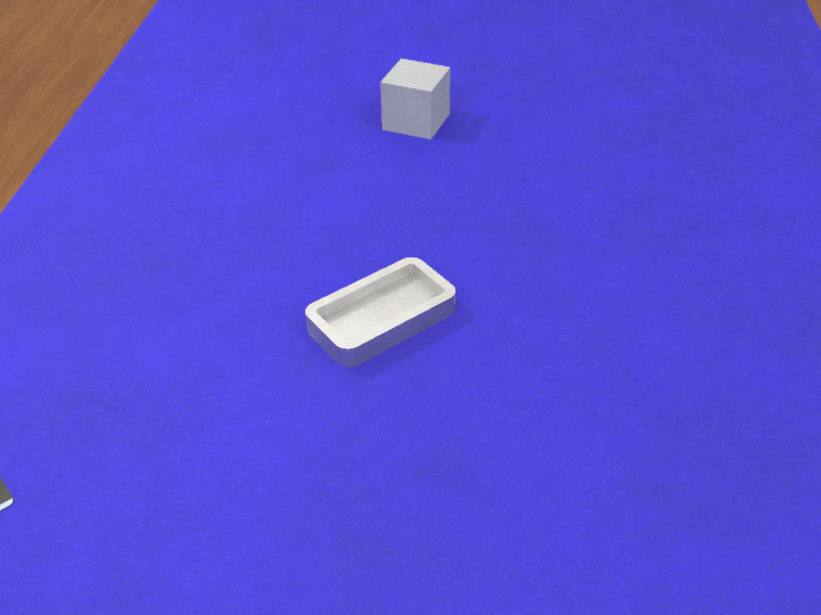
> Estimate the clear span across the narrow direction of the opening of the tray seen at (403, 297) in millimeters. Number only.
32
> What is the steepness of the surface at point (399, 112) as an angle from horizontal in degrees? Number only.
90
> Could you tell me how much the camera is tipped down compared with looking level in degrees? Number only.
42
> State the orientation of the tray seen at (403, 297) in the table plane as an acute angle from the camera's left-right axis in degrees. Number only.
37
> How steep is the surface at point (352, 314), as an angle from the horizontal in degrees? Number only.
0
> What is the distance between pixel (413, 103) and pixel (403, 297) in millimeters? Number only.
182
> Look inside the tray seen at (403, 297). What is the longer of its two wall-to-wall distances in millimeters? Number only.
66
